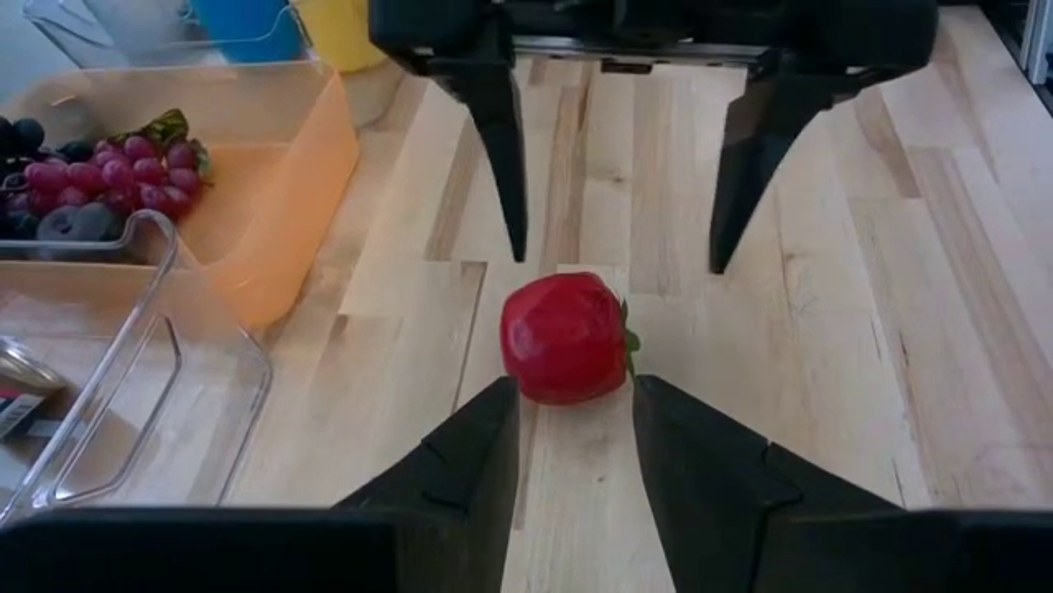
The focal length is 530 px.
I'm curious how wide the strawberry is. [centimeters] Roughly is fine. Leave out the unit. 6
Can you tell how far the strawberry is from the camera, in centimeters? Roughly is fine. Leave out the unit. 23
